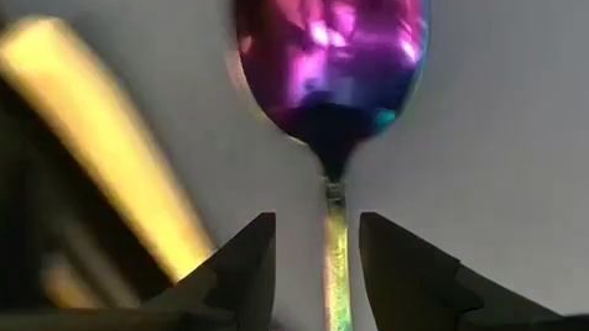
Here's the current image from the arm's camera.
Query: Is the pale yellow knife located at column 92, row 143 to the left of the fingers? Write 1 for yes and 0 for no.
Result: 1
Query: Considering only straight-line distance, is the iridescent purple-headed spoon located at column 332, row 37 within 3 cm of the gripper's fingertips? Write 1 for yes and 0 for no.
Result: 0
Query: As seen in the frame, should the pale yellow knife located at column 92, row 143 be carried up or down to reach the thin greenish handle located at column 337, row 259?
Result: Down
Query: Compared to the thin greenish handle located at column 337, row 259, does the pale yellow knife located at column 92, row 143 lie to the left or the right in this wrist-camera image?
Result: Left
